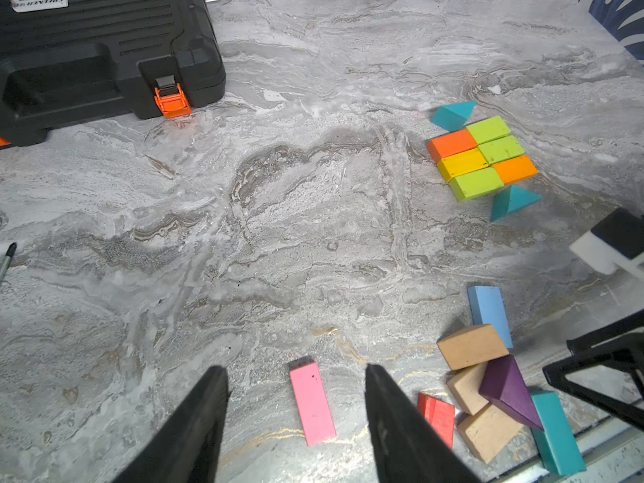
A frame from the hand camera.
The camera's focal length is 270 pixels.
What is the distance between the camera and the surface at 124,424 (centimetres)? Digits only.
24.9
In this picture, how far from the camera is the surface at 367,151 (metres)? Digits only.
0.382
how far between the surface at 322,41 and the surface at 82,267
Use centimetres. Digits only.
46.2
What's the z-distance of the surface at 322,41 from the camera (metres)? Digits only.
0.439
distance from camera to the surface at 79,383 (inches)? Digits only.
9.9
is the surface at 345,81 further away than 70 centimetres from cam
no
